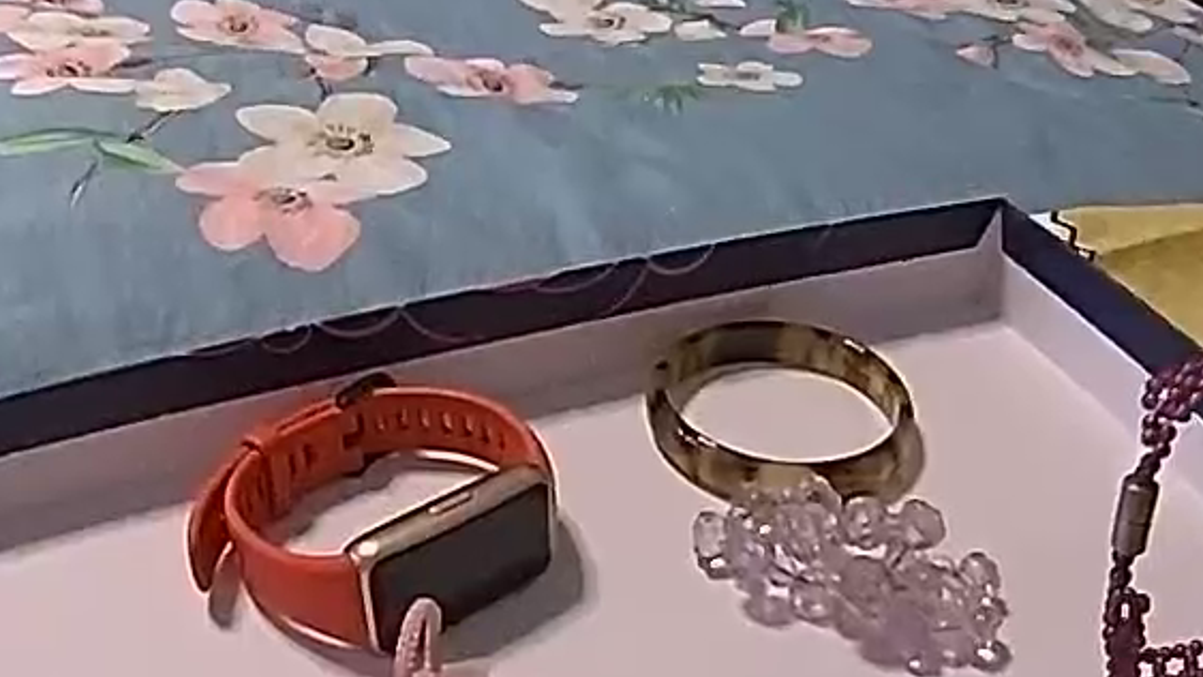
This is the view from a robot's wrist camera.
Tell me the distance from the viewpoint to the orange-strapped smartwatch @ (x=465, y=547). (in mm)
245 mm from the camera.

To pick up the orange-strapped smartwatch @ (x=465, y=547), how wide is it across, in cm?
Around 6.7 cm across.

